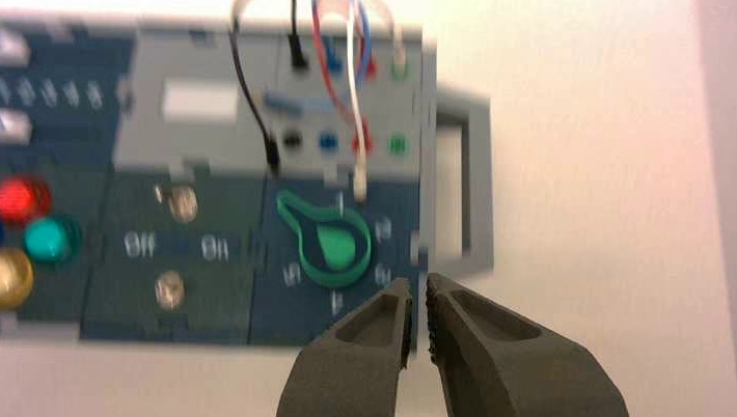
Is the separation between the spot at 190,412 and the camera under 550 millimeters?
Yep.
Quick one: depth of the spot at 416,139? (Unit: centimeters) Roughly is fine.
29 centimeters.
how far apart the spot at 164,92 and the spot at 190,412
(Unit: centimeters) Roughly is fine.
23 centimeters.
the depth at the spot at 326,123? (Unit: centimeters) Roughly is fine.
29 centimeters.
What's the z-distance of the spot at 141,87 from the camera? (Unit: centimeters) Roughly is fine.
30 centimeters.
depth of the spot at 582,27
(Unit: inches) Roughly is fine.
16 inches.
